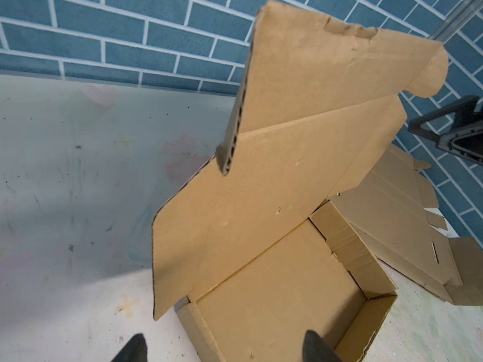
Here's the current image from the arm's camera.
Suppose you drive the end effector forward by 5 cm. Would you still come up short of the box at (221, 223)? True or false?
true

